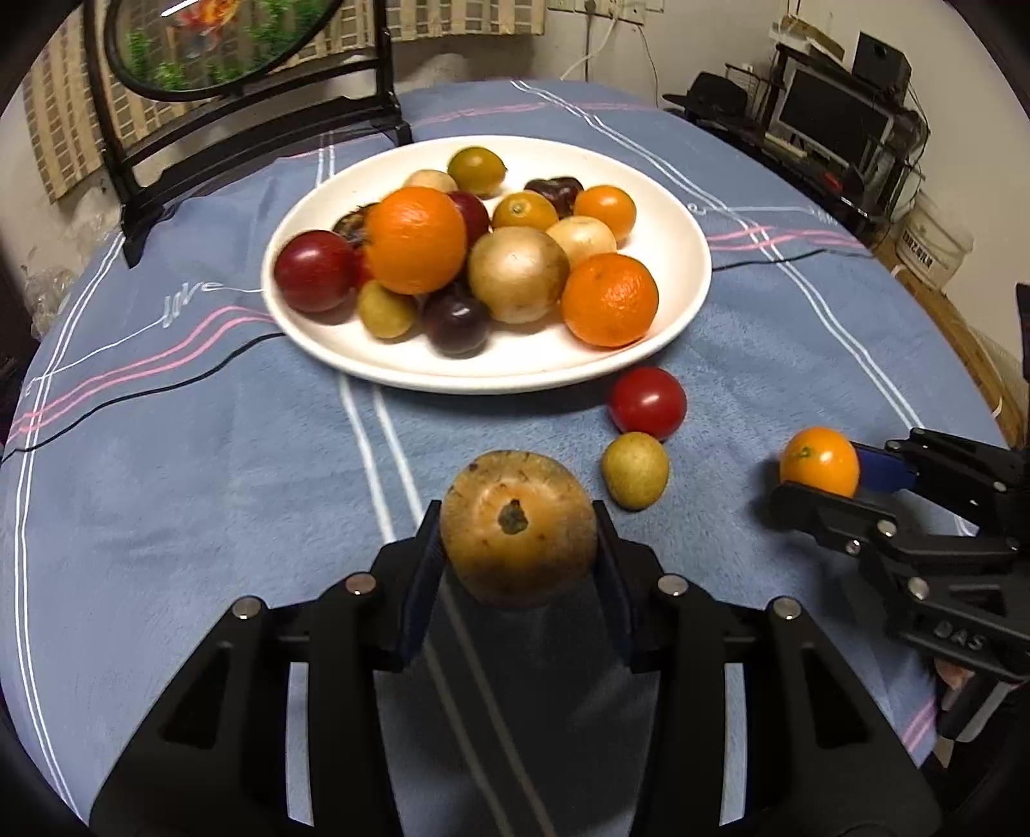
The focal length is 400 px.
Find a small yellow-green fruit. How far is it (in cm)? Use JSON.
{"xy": [635, 469], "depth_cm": 13.1}
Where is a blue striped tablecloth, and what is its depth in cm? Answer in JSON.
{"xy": [192, 503], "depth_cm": 13.1}
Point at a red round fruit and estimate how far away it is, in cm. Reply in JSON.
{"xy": [649, 400], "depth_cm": 14.5}
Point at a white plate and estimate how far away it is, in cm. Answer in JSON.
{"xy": [682, 271], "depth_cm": 19.6}
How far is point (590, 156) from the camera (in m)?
0.26
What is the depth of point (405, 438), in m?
0.15
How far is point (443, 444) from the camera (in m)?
0.16
